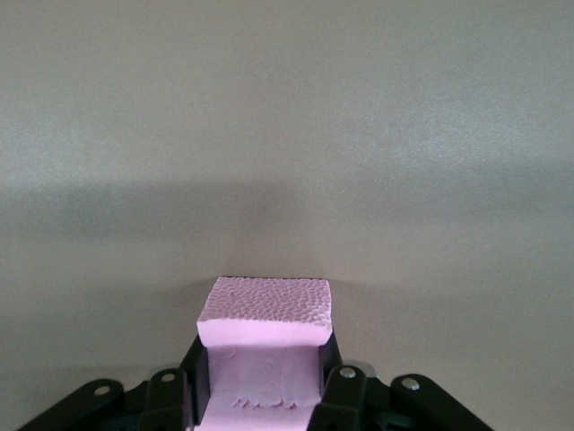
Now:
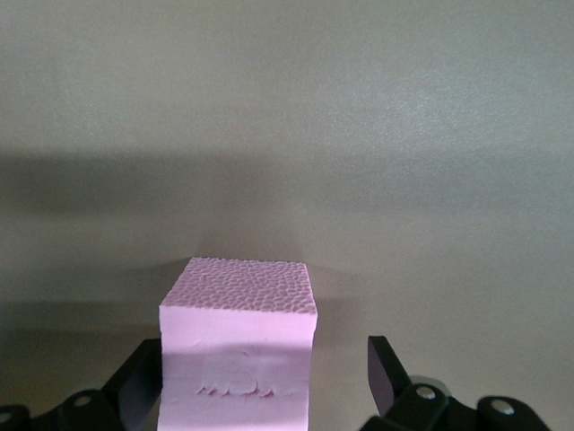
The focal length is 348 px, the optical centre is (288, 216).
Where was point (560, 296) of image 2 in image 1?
out of view
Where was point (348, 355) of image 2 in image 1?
hidden
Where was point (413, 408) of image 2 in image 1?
on the gripper
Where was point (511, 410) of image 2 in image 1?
on the gripper
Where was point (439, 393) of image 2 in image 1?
on the gripper
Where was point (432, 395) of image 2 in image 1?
on the gripper
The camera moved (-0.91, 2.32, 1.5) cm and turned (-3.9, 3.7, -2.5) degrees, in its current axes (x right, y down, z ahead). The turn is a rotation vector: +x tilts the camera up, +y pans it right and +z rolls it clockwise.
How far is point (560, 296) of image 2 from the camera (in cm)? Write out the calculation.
Same point in image 1: out of view, so can't triangulate
Depth ≈ 20.0 cm
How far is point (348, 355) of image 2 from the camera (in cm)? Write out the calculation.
Same point in image 1: hidden, so can't triangulate
Depth ≈ 20.0 cm
